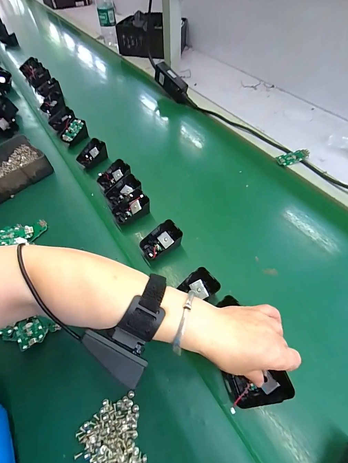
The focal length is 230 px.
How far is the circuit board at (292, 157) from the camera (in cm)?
52.4
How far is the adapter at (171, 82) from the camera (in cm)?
69.0
